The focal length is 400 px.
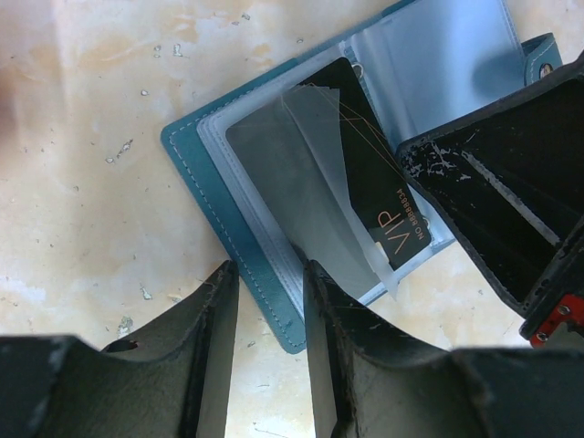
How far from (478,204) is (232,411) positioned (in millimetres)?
123

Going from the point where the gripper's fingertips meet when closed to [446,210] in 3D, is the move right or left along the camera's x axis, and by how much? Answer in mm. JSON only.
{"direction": "right", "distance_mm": 63}

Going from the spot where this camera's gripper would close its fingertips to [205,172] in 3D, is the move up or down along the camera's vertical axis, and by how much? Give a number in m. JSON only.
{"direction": "up", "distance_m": 0.036}

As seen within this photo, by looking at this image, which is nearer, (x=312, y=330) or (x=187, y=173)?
(x=312, y=330)

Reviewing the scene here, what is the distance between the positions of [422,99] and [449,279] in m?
0.086

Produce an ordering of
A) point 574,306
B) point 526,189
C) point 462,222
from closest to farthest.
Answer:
point 574,306 → point 526,189 → point 462,222

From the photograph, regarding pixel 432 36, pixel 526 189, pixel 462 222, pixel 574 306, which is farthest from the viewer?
pixel 432 36

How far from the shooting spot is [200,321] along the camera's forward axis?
0.085 meters

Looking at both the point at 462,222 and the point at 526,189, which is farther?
the point at 462,222

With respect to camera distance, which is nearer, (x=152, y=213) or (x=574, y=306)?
(x=574, y=306)

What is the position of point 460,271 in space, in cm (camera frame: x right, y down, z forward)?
(8.1, 2.5, 19.5)

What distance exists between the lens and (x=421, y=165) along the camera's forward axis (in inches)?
6.02

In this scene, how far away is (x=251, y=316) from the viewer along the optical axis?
15.8cm

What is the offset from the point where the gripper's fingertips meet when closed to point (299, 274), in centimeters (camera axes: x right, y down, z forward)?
(1.2, 0.3, 1.0)

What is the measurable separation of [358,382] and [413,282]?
13.6 cm

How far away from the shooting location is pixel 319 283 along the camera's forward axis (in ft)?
0.378

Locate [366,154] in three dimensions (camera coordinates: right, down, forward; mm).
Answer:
(29, -25, 157)

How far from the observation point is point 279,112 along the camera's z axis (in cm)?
14.4

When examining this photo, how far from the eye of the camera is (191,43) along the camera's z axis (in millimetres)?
137

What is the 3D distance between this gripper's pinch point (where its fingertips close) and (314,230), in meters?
0.025

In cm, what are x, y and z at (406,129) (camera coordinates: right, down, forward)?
(4.7, -3.7, 16.7)

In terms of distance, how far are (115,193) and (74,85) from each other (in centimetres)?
3.8

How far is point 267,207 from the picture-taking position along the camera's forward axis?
14.9 cm

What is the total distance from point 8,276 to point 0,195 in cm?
2.7

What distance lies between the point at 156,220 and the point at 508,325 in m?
0.186

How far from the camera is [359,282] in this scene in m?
0.170

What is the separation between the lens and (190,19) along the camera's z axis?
136 millimetres
